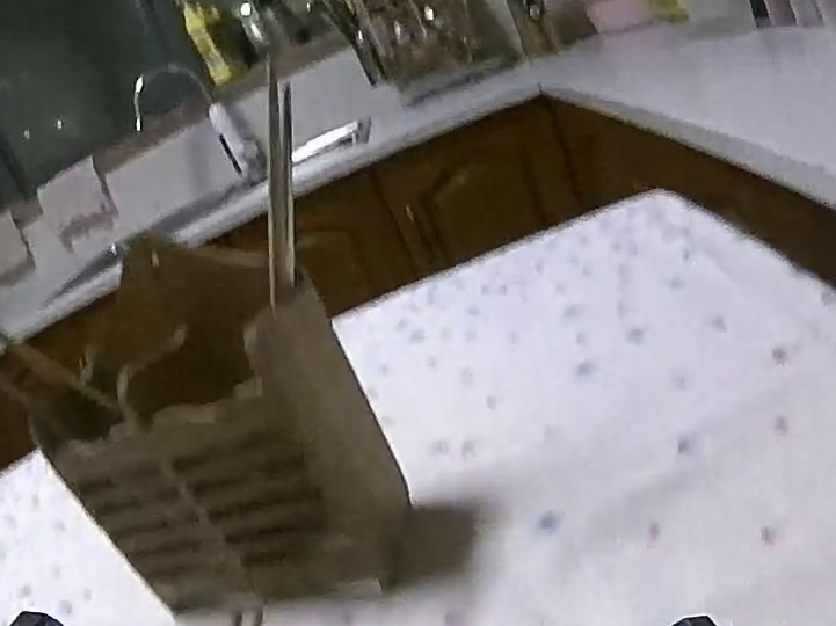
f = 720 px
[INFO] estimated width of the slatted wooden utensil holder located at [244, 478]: 150 mm
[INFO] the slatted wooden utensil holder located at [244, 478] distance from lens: 305 mm
